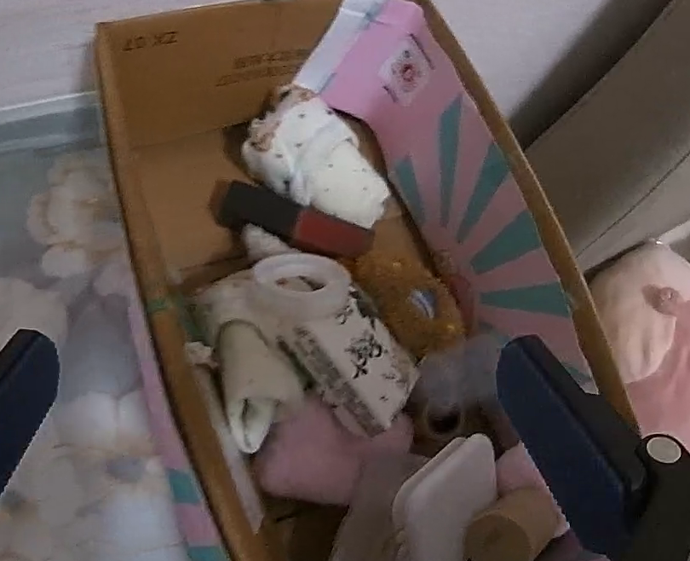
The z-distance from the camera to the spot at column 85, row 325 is 0.264 meters.
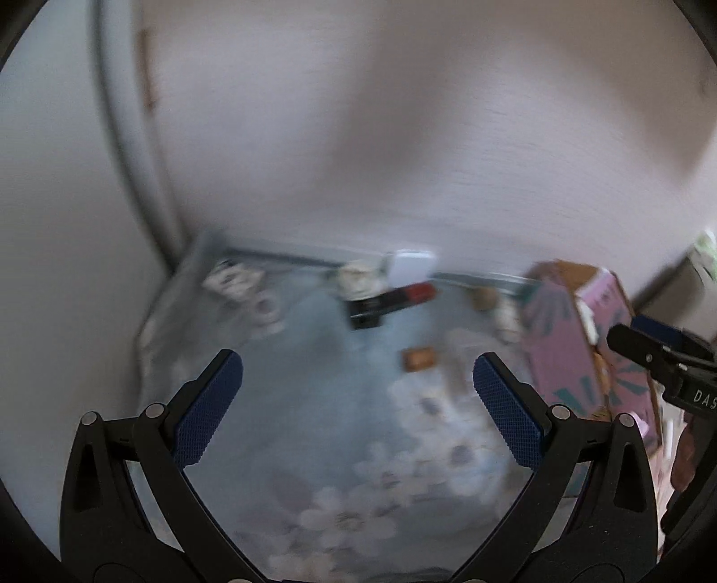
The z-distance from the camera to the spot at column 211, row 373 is 0.086 meters.
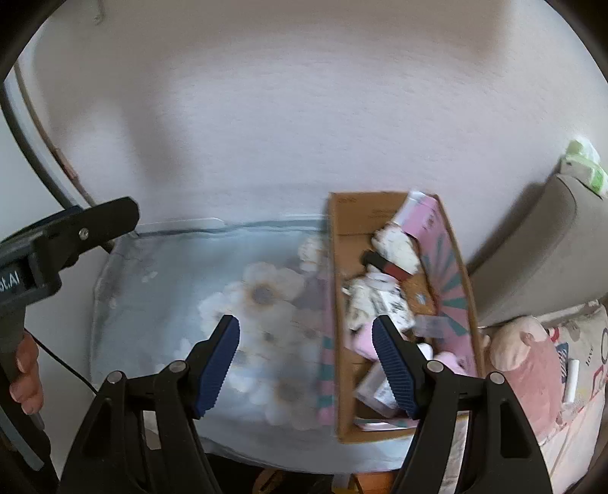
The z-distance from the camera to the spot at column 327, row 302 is 0.353 meters.
